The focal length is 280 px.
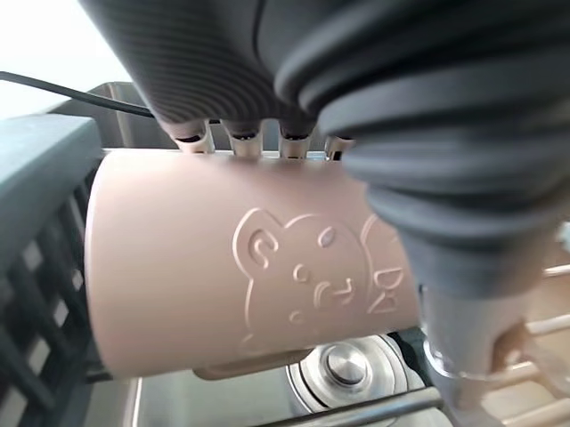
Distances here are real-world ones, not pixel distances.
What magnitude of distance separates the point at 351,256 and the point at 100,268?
0.079m

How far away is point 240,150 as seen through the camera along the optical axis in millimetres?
105

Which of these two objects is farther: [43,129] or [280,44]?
[43,129]

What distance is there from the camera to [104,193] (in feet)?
0.289

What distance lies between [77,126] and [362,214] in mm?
131

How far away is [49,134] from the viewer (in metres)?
0.115

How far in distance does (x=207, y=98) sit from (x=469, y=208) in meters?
0.071

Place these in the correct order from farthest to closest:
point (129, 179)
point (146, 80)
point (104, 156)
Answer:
1. point (104, 156)
2. point (129, 179)
3. point (146, 80)

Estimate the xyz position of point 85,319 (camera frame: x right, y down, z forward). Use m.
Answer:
(-0.090, 0.039, 0.122)

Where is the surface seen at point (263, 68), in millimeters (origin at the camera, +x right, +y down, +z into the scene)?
(-7, -39, 67)

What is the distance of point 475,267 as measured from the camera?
60 millimetres

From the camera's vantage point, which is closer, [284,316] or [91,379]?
[284,316]

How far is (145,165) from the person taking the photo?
0.096 metres

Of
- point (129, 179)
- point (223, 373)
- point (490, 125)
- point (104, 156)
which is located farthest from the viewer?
point (104, 156)

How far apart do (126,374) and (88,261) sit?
4.1 cm

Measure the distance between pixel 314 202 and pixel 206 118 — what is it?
0.148ft

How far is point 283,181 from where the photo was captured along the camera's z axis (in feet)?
0.330

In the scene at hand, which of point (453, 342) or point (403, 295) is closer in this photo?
point (453, 342)

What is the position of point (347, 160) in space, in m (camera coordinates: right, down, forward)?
(0.014, -0.017, 0.067)

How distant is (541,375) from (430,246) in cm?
16.2

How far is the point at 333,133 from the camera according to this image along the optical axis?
0.069m

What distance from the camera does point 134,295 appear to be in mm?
85

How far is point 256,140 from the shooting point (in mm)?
102
